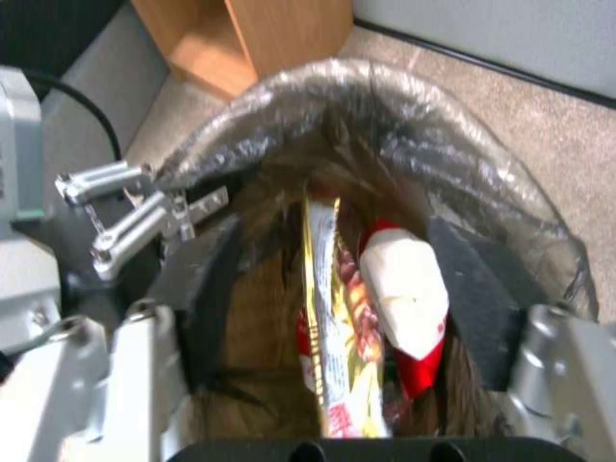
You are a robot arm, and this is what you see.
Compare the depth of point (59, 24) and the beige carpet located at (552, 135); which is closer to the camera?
The beige carpet located at (552, 135).
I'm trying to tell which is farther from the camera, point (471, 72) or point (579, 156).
Point (471, 72).
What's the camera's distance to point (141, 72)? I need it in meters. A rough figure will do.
0.83 meters.
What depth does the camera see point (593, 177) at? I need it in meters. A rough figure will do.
0.53 meters.
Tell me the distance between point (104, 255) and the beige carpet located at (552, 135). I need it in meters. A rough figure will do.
0.69 meters.
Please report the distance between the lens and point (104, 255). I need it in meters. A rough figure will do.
0.17 meters.
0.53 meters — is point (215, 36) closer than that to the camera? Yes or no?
No.
